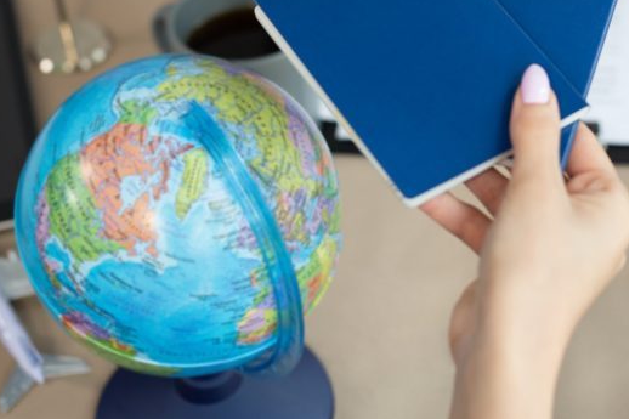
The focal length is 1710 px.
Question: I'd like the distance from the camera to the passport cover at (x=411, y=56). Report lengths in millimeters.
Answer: 682 mm.

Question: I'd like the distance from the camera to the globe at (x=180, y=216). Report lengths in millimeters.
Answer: 660 mm.

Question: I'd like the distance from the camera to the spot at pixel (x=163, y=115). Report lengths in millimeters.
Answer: 671 mm.

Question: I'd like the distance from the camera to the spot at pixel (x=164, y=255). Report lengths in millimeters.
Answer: 662 mm.

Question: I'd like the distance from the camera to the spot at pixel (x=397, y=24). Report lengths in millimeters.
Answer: 690 mm.

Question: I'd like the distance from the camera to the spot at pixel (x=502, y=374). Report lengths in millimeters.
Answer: 629 mm.

